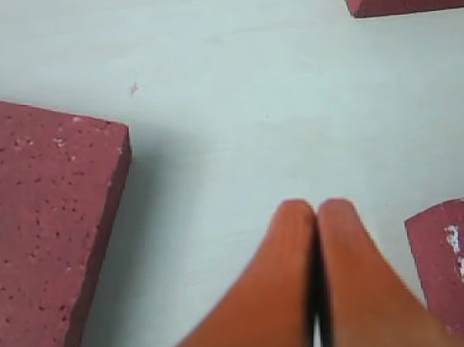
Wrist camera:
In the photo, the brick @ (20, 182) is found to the left of the gripper.
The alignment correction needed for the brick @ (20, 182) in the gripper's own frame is 12 cm left and 5 cm down.
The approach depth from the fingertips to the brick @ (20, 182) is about 12 cm.
